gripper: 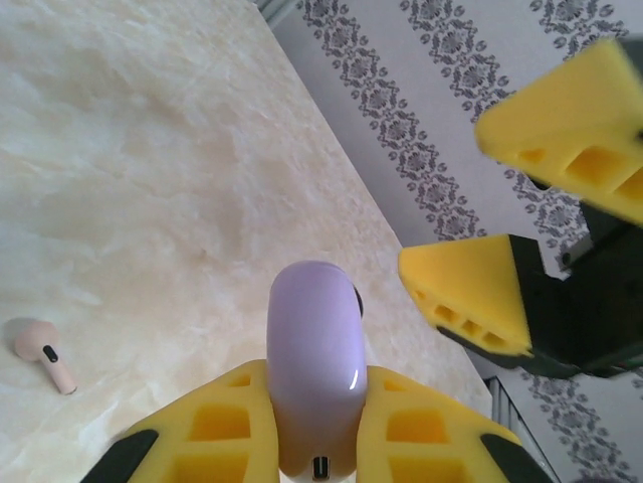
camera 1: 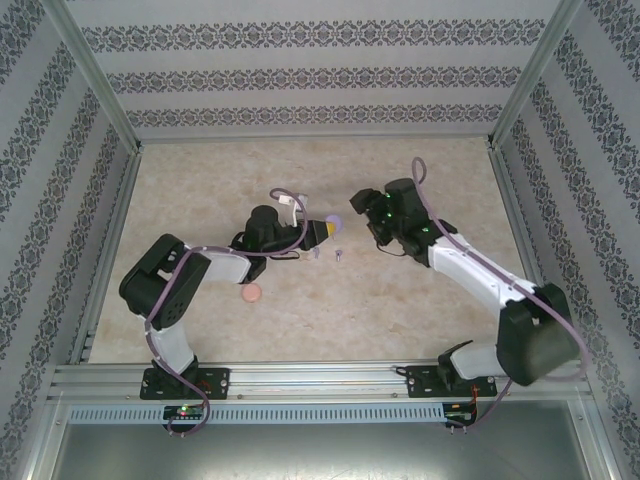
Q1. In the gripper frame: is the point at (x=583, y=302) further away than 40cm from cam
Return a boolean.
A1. False

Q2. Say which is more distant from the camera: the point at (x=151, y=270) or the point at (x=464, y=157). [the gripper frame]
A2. The point at (x=464, y=157)

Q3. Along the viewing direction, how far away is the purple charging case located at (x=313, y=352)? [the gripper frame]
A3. 7.1cm

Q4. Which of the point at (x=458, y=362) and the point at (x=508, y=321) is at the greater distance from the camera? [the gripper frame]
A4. The point at (x=458, y=362)

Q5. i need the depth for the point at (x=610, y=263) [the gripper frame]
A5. 15.9cm

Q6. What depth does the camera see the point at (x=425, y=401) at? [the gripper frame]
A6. 7.3cm

